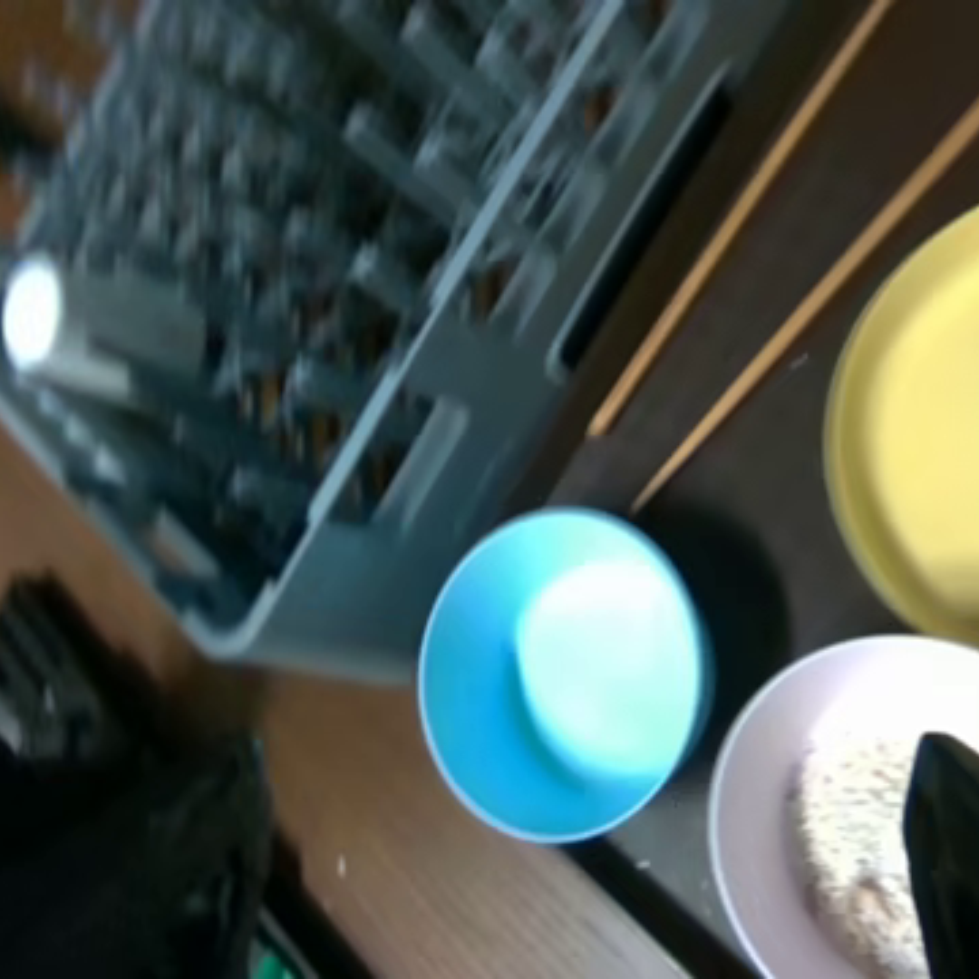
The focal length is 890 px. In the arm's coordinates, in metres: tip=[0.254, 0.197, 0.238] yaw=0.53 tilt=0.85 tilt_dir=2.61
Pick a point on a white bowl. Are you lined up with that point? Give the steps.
White bowl: pixel (920, 683)
Spot straight below the gripper: (930, 769)
Error right in the picture ≈ 0.004 m
Error up in the picture ≈ 0.027 m
Picture right, in the arm's axes = (cos(yaw), sin(yaw)) = (cos(0.53), sin(0.53)) = (0.863, 0.506)
Picture up, in the arm's axes = (-sin(yaw), cos(yaw)) = (-0.506, 0.863)
Move = error right × picture right + error up × picture up = 0.004 × (0.863, 0.506) + 0.027 × (-0.506, 0.863) = (-0.010, 0.025) m
New position = tip + move = (0.254, 0.197) + (-0.010, 0.025) = (0.244, 0.222) m
Distance to move = √((-0.010)² + 0.025²) = 0.027 m
Lined up (within 0.02 m)? 0.027 ≥ 0.02, so no
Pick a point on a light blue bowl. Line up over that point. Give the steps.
Light blue bowl: pixel (564, 643)
Spot straight below the gripper: (930, 769)
Error right in the picture ≈ -0.142 m
Error up in the picture ≈ 0.050 m
Picture right, in the arm's axes = (cos(yaw), sin(yaw)) = (cos(0.53), sin(0.53)) = (0.863, 0.506)
Picture up, in the arm's axes = (-sin(yaw), cos(yaw)) = (-0.506, 0.863)
Move = error right × picture right + error up × picture up = -0.142 × (0.863, 0.506) + 0.050 × (-0.506, 0.863) = (-0.148, -0.029) m
New position = tip + move = (0.254, 0.197) + (-0.148, -0.029) = (0.106, 0.168) m
Distance to move = √((-0.148)² + (-0.029)²) = 0.151 m
Lined up to begin with (within 0.02 m)? 0.151 ≥ 0.02, so no
